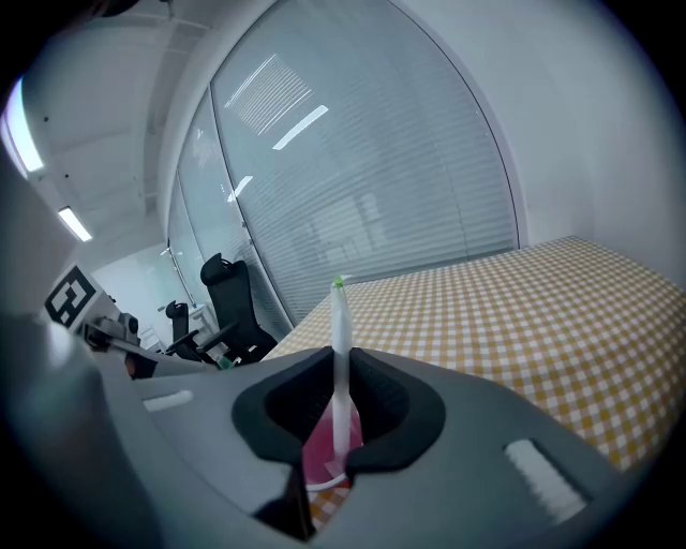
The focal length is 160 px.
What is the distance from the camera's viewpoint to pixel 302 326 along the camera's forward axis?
1.299 ft

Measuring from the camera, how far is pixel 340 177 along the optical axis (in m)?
0.486

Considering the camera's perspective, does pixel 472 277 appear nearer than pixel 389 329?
No

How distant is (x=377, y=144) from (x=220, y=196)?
1009 millimetres

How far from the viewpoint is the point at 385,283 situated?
0.461 meters

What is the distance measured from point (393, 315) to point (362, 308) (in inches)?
3.61

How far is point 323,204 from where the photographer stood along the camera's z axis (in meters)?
0.553

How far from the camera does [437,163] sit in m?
0.346

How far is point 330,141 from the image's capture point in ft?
1.467

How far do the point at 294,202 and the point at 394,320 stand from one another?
567 mm

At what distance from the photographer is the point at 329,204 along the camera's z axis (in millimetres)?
543

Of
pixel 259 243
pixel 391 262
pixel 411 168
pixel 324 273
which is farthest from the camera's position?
pixel 259 243

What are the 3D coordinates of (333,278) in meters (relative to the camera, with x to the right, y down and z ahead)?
(-0.038, 0.030, 0.653)

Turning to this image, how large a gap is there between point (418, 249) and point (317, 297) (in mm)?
483

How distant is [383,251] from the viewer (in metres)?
0.518

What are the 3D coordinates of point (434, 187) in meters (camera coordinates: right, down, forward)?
(0.247, -0.226, 0.376)

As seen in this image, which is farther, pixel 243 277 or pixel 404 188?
pixel 243 277

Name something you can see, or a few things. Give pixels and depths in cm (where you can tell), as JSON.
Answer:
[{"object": "checked table", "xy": [516, 312]}, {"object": "straw", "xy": [339, 312], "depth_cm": 9.8}, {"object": "pink cup", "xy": [318, 456]}]
